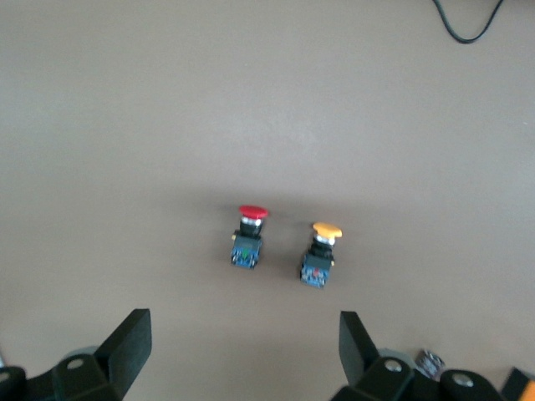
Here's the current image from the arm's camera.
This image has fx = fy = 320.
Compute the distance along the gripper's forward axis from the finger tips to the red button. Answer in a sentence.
Along the gripper's pointing direction, the red button lies ahead of the fingertips by 25.8 centimetres.

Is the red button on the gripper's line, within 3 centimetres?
Yes

